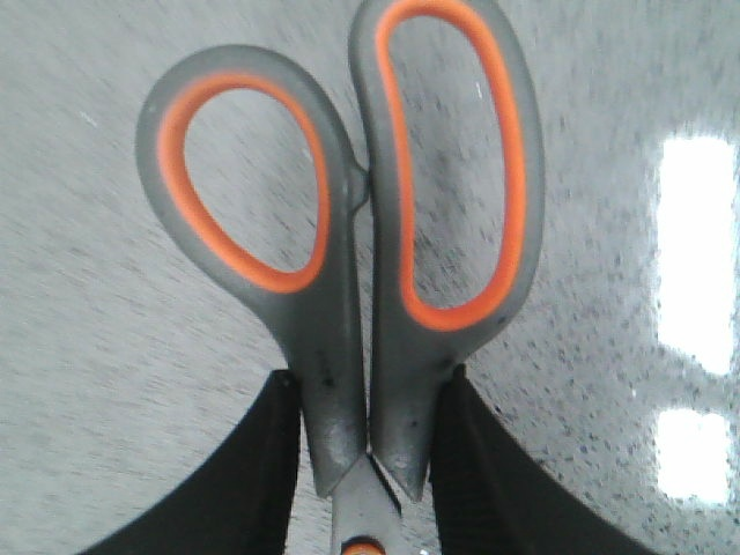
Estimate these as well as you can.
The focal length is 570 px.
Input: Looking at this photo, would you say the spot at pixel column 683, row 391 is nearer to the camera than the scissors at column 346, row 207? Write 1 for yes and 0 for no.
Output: 0
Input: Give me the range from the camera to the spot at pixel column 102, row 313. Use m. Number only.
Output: 0.290
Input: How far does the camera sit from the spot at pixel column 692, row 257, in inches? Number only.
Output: 8.4
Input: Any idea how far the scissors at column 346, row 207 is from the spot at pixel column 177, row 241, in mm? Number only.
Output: 33
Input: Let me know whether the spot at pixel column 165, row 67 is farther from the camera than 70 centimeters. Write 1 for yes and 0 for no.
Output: 0
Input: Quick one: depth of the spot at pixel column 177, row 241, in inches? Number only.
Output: 4.3
